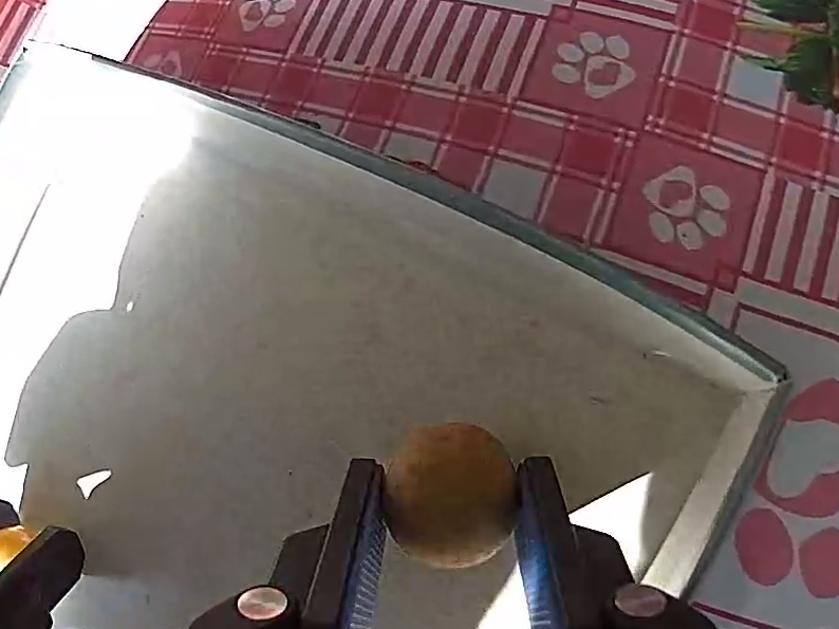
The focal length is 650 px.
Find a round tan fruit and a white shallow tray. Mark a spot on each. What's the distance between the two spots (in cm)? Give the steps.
Round tan fruit: pixel (449, 511), depth ≈ 10.9 cm
White shallow tray: pixel (764, 384), depth ≈ 9.3 cm
Offset across the image ≈ 5.4 cm
Depth offset = 10.9 - 9.3 = 1.6 cm
Straight-line distance = √(offset across the image² + depth offset²) = √(5.4² + 1.6²) = 5.6 cm
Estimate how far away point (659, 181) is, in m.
0.134
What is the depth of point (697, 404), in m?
0.122
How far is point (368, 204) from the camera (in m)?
0.139
